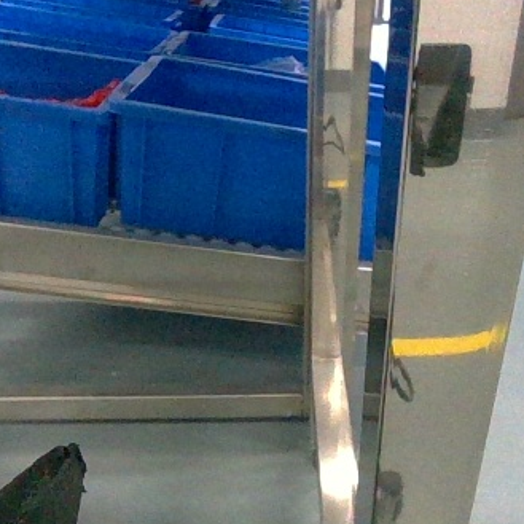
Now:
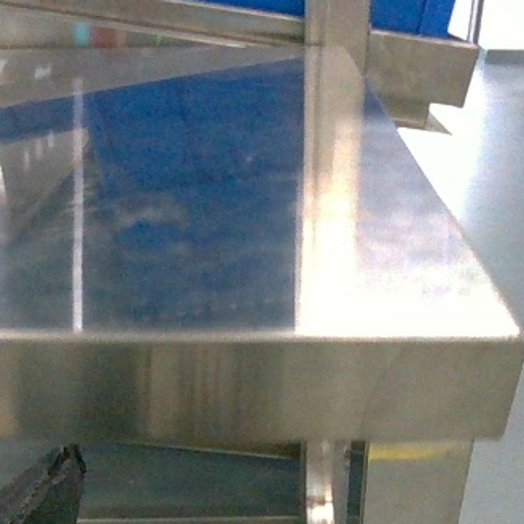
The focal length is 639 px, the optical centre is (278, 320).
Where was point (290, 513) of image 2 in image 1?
[290, 392]
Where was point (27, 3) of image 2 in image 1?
out of view
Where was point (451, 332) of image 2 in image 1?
out of view
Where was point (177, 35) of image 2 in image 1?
out of view
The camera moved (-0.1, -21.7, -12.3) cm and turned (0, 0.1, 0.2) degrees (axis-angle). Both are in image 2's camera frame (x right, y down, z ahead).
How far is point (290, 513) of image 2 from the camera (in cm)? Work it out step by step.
Match in image 1: (290, 392)
Lens distortion: small
With the camera's turn undone = (290, 392) rotated by (0, -0.1, -0.2) degrees = (289, 392)
Parallax in y = 392 - 513 = -121 px
Pixels from centre = 392 - 320 = 72 px
Depth = (focal length * move down - pixels from centre * move ahead) / parallax = (639 * (-21.7) - 72 * (-12.3)) / (-121) = (-13866.3 - (-885.6)) / (-121) = -12980.7 / (-121) = 107.3 cm
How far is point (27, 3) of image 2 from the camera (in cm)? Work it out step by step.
Match in image 1: out of view, so can't triangulate
Depth by eye ≈ 65.7 cm
